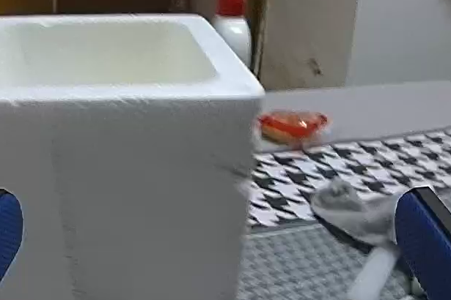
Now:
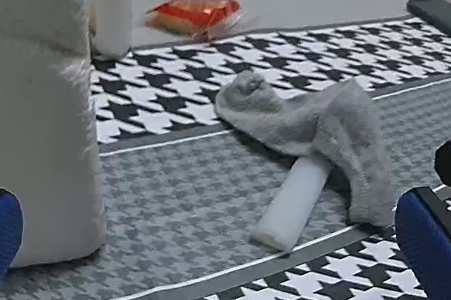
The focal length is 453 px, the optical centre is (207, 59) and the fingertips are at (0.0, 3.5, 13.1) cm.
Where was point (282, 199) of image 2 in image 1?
[363, 275]
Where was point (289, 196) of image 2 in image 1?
[368, 274]
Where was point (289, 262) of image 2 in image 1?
out of view
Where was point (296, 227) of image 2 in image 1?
[373, 296]
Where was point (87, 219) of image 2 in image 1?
[230, 285]
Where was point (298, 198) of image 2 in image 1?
[374, 275]
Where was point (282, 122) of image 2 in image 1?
[364, 219]
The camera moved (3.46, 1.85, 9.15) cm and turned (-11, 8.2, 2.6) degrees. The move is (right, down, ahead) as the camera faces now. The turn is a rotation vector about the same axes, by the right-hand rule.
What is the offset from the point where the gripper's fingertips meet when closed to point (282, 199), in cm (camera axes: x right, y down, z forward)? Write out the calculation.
Same point in image 1: (363, 275)
Lens distortion: too large to triangulate
Estimated depth ~ 23.6 cm
Right of the camera ~ 4.1 cm
Down from the camera ~ 7.6 cm
Offset = (right, down, depth) - fingertips = (4.1, 7.6, 23.6) - (0.0, 3.5, 13.1) = (4.1, 4.1, 10.5) cm
If I closed now, would that point be between the fingertips? no
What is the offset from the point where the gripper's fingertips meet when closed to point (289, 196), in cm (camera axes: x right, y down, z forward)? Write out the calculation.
Same point in image 1: (368, 274)
Lens distortion: too large to triangulate
Estimated depth ~ 23.8 cm
Right of the camera ~ 4.5 cm
Down from the camera ~ 7.6 cm
Offset = (right, down, depth) - fingertips = (4.5, 7.6, 23.8) - (0.0, 3.5, 13.1) = (4.5, 4.1, 10.7) cm
If I closed now, would that point be between the fingertips? no
